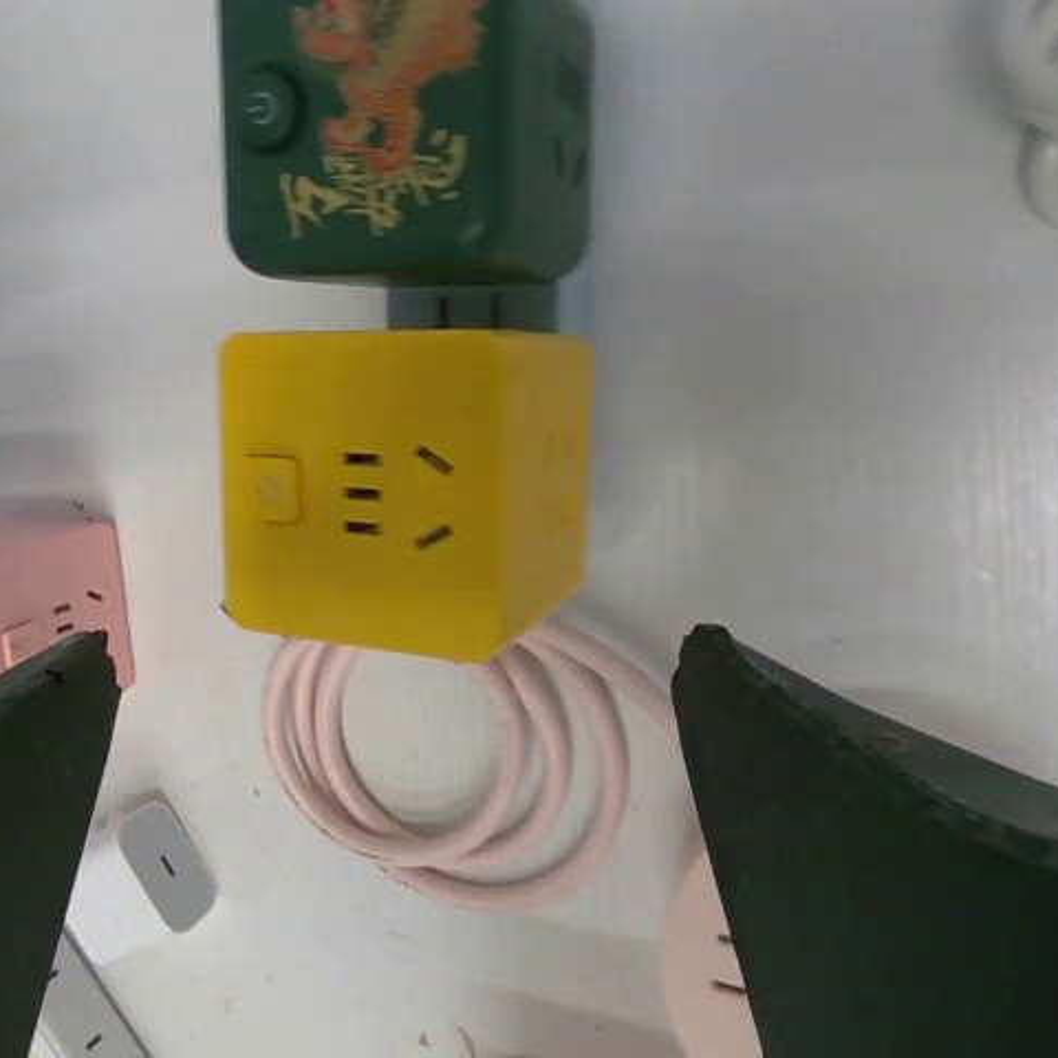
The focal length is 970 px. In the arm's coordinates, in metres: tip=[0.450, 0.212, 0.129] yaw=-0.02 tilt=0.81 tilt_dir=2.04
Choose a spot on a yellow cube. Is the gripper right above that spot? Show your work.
Yellow cube: at (404, 435)
Going straight down, the gripper lands at: (459, 599)
Error right in the image ≈ -0.011 m
Error up in the image ≈ 0.030 m
Image right, in the arm's axes = (cos(yaw), sin(yaw)) = (cos(-0.02), sin(-0.02)) = (1.000, -0.020)
Image up, in the arm's axes = (-sin(yaw), cos(yaw)) = (0.020, 1.000)
Move = error right × image right + error up × image up = -0.011 × (1.000, -0.020) + 0.030 × (0.020, 1.000) = (-0.010, 0.030) m
New position = tip + move = (0.450, 0.212) + (-0.010, 0.030) = (0.440, 0.242) m
Length of the move = √((-0.010)² + 0.030²) = 0.032 m
Lined up (within 0.02 m)? 0.032 ≥ 0.02, so no
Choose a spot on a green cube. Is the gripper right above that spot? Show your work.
Green cube: at (404, 100)
Going straight down, the gripper lands at: (459, 599)
Error right in the image ≈ -0.010 m
Error up in the image ≈ 0.085 m
Image right, in the arm's axes = (cos(yaw), sin(yaw)) = (cos(-0.02), sin(-0.02)) = (1.000, -0.020)
Image up, in the arm's axes = (-sin(yaw), cos(yaw)) = (0.020, 1.000)
Move = error right × image right + error up × image up = -0.010 × (1.000, -0.020) + 0.085 × (0.020, 1.000) = (-0.008, 0.085) m
New position = tip + move = (0.450, 0.212) + (-0.008, 0.085) = (0.442, 0.297) m
Length of the move = √((-0.008)² + 0.085²) = 0.085 m
Lined up (within 0.02 m)? 0.085 ≥ 0.02, so no
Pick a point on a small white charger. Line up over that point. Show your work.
Small white charger: at (144, 891)
Going straight down, the gripper lands at: (459, 599)
Error right in the image ≈ -0.134 m
Error up in the image ≈ -0.126 m
Image right, in the arm's axes = (cos(yaw), sin(yaw)) = (cos(-0.02), sin(-0.02)) = (1.000, -0.020)
Image up, in the arm's axes = (-sin(yaw), cos(yaw)) = (0.020, 1.000)
Move = error right × image right + error up × image up = -0.134 × (1.000, -0.020) + (-0.126) × (0.020, 1.000) = (-0.137, -0.123) m
New position = tip + move = (0.450, 0.212) + (-0.137, -0.123) = (0.313, 0.089) m
Length of the move = √((-0.137)² + (-0.123)²) = 0.184 m
Already lined up (within 0.02 m)? 0.184 ≥ 0.02, so no
